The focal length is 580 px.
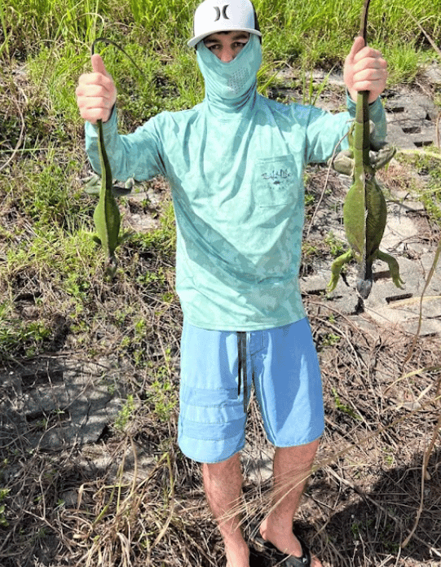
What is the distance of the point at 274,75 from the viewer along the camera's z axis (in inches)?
136

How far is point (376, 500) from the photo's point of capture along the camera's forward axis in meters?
2.42

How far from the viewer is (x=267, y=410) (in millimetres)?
1844

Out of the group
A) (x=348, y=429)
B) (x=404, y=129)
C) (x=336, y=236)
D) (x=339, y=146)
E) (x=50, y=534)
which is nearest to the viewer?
(x=339, y=146)

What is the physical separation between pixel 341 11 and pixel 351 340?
2.53 m

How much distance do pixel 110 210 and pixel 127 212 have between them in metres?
1.77

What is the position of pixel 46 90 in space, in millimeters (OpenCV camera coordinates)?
(-980, -1089, 3235)

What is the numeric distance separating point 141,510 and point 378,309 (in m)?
1.51

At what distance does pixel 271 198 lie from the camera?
1.68 metres

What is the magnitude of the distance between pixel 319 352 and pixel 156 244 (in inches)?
37.9

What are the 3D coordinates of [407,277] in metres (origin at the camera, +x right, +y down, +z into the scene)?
(1.00, -0.03, 3.09)

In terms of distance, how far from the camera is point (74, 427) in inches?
96.3

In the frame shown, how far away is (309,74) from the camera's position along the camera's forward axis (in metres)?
3.82

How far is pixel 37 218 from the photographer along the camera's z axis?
2.92 m

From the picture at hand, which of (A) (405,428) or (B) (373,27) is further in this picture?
(B) (373,27)

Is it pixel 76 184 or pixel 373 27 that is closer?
pixel 76 184

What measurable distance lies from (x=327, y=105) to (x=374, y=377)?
1857 mm

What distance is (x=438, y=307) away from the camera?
119 inches

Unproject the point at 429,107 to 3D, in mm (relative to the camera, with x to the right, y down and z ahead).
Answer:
(1421, -1198, 3887)

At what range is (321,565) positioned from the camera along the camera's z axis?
225cm

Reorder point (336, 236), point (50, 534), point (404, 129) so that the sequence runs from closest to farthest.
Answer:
1. point (50, 534)
2. point (336, 236)
3. point (404, 129)

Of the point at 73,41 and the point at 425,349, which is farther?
the point at 73,41

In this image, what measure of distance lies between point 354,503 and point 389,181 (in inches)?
74.6
